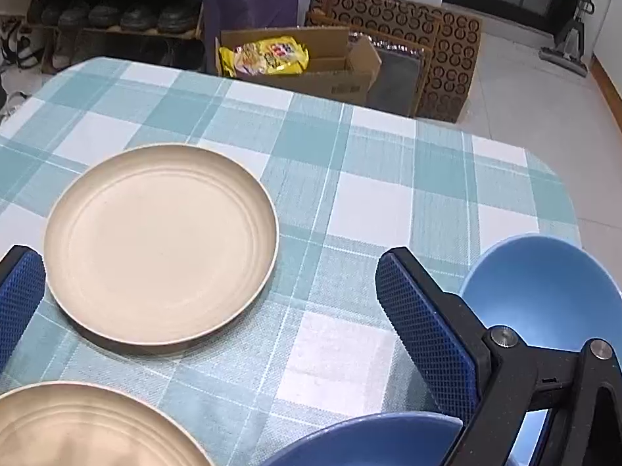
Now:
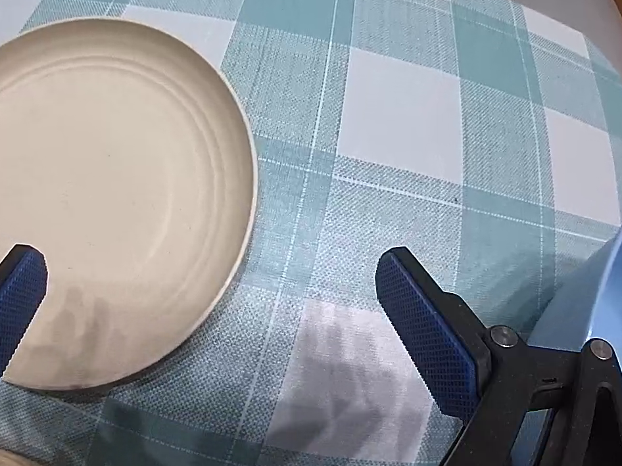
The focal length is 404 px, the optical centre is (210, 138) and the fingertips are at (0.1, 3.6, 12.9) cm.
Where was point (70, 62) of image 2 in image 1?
[165, 170]
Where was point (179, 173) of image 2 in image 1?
[232, 239]
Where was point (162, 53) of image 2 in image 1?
[223, 170]
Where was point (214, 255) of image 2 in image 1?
[249, 284]
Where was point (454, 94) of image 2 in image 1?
[408, 199]
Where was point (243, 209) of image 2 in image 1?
[268, 260]
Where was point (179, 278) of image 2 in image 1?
[226, 298]
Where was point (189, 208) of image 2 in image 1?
[237, 258]
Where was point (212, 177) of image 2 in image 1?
[252, 243]
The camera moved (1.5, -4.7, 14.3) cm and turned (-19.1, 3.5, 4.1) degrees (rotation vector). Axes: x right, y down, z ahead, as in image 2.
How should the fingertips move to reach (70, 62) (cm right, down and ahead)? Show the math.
Same point in image 1: (165, 170)
Lens distortion: too large to triangulate
Depth by eye ≈ 22.8 cm
Right of the camera ≈ -8.4 cm
Down from the camera ≈ -4.5 cm
Offset = (right, down, depth) − fingertips = (-8.4, -4.5, 22.8) − (0.1, 3.6, 12.9) = (-8.5, -8.1, 9.9) cm
Between the fingers? no
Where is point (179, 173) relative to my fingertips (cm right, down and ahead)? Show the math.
Same point in image 1: (232, 239)
Lens distortion: small
Corrected for the turn = (232, 239) rotated by (19.1, -3.5, -4.1) degrees = (209, 101)
Shift in y = 101 − 173 = -72 px
Pixels from centre = 101 − 138 = -37 px
Depth = (focal length × move down − pixels from centre × move ahead) ÷ shift = (404 × (-4.7) − (-37) × 14.3) ÷ (-72) = (-1898.8 − (-529.1)) ÷ (-72) = -1369.7 ÷ (-72) = 19.0 cm
Right of the camera = (x − centre x) × depth ÷ focal length = (179 − 210) × 19.0 ÷ 404 = -1.5 cm
Down from the camera = (y − centre y) × depth ÷ focal length = (173 − 138) × 19.0 ÷ 404 = 1.6 cm
Offset = (right, down, depth) − fingertips = (-1.5, 1.6, 19.0) − (0.1, 3.6, 12.9) = (-1.6, -2.0, 6.1) cm
Between the fingers? no
